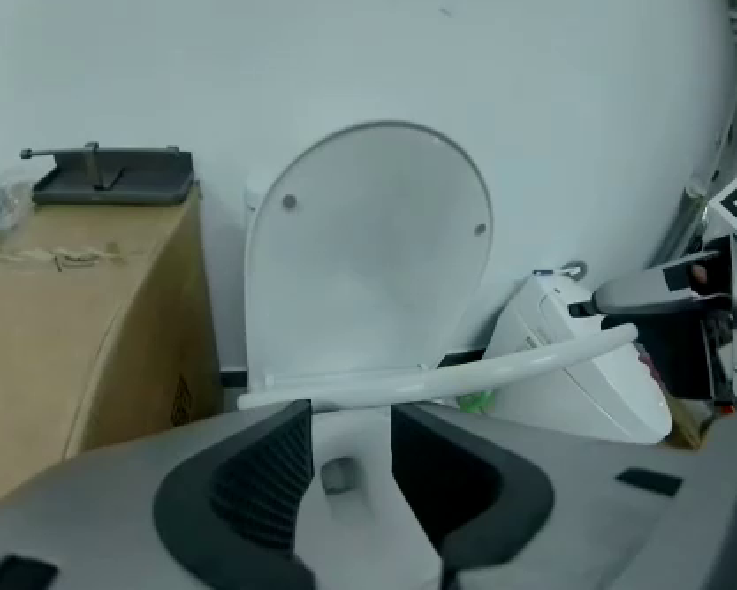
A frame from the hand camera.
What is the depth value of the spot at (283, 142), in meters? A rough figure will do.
0.40 meters
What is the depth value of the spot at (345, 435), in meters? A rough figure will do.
0.52 meters
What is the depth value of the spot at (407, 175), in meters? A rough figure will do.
0.29 meters
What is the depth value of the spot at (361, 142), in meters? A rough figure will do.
0.25 meters
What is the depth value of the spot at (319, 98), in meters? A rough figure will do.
0.37 meters
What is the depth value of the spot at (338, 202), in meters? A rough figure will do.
0.28 meters
